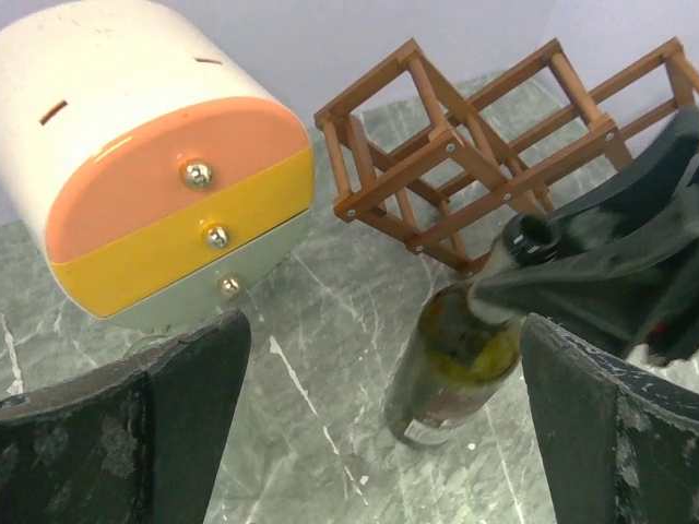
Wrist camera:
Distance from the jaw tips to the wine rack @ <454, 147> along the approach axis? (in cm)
23.6
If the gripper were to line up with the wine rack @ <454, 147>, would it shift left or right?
right
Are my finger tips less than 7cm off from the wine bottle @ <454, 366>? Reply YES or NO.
NO
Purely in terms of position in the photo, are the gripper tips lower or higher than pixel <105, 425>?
higher
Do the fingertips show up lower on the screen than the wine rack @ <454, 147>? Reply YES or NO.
YES
